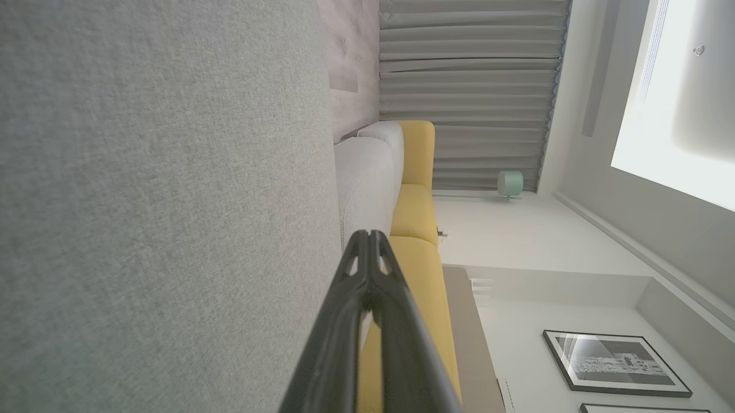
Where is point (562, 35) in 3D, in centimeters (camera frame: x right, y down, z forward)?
(213.6, -201.2, 295.5)

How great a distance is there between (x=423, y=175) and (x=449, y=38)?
1669 mm

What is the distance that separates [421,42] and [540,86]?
1463 mm

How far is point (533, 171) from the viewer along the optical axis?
357.6 centimetres

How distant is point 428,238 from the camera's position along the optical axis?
181.5cm

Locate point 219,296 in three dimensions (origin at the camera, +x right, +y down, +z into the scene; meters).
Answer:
(-0.084, 0.044, 0.158)

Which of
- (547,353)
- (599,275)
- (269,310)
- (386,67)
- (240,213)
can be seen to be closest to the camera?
(240,213)

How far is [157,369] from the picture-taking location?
0.122 metres

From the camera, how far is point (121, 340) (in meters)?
0.107

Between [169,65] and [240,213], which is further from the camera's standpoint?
[240,213]

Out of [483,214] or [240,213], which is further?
[483,214]

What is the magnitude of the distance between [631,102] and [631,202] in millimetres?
905

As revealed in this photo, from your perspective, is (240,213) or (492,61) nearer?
(240,213)

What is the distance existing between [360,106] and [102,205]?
243.5 centimetres

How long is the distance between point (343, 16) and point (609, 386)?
8.351ft

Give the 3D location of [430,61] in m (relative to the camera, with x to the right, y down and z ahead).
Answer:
(0.744, -1.837, 3.243)

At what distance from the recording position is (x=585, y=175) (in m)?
3.023

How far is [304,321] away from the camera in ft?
0.892

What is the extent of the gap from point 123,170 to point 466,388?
1358mm

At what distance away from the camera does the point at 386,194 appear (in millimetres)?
1185

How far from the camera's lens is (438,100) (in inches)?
133.83

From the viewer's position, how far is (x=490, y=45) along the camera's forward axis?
10.142ft

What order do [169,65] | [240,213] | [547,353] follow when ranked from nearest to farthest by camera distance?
[169,65], [240,213], [547,353]
